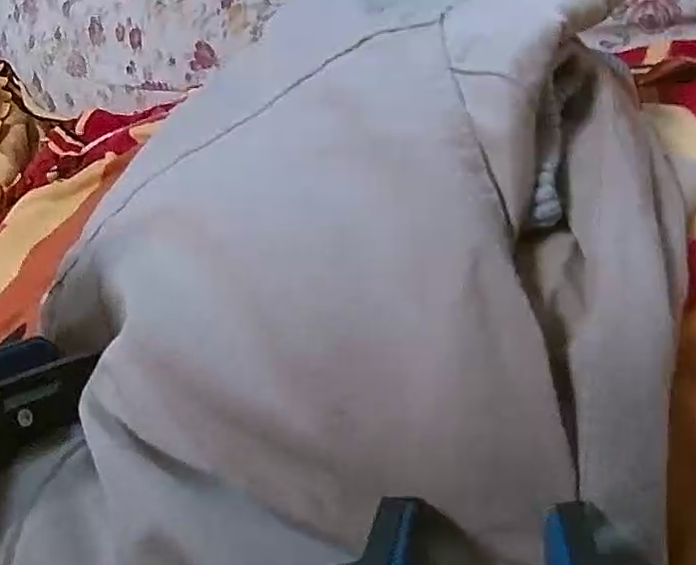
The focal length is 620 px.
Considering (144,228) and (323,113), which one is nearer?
(323,113)

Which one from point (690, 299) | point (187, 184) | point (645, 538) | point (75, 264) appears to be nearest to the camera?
point (645, 538)

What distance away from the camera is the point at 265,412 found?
5.08 inches

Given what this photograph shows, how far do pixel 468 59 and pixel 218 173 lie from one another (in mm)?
73

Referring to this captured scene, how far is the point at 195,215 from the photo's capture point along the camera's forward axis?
0.534 feet

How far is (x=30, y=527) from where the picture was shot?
14.3 cm

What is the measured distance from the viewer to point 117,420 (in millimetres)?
148

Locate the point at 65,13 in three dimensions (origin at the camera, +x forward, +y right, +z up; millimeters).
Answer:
(573, -317, 294)

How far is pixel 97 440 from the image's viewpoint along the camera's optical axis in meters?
0.147

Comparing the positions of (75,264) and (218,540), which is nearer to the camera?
(218,540)

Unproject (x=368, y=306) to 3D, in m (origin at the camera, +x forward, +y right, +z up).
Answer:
(0.126, 0.004, -0.005)

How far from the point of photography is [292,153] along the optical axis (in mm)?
154

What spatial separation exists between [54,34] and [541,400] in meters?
0.674

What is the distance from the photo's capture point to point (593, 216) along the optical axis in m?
0.132

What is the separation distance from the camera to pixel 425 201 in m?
0.129

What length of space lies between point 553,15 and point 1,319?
326mm

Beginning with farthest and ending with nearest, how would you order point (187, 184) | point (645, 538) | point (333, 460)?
1. point (187, 184)
2. point (333, 460)
3. point (645, 538)

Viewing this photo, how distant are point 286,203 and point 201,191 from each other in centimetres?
3.6

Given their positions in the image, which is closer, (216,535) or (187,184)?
(216,535)

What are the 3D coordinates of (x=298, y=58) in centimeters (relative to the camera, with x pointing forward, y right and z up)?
(18.2, -1.7, 6.9)

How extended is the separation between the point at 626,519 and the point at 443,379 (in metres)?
0.046

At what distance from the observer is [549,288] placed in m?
0.126

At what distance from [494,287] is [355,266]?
3.0 centimetres
